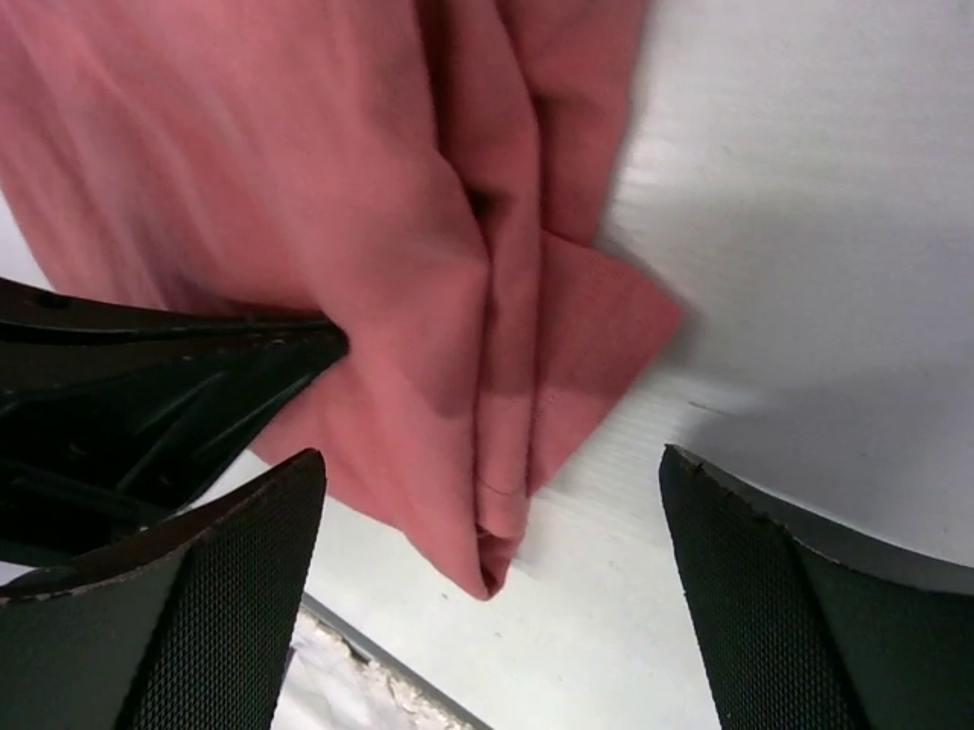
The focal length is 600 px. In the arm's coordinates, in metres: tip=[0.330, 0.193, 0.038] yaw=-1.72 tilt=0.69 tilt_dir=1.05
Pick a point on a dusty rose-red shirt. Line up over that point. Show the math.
Dusty rose-red shirt: pixel (160, 148)
Going straight down, the gripper lands at: (527, 416)
Offset right in the picture ≈ -0.136 m
Offset up in the picture ≈ 0.049 m
Picture right, in the arm's axes = (cos(yaw), sin(yaw)) = (cos(-1.72), sin(-1.72)) = (-0.149, -0.989)
Picture up, in the arm's axes = (-sin(yaw), cos(yaw)) = (0.989, -0.149)
Move = offset right × picture right + offset up × picture up = -0.136 × (-0.149, -0.989) + 0.049 × (0.989, -0.149) = (0.069, 0.127) m
Target = tip + move = (0.330, 0.193) + (0.069, 0.127) = (0.399, 0.320) m
Length of the move = √(0.069² + 0.127²) = 0.145 m
Already lined up (within 0.02 m)? 0.145 ≥ 0.02, so no
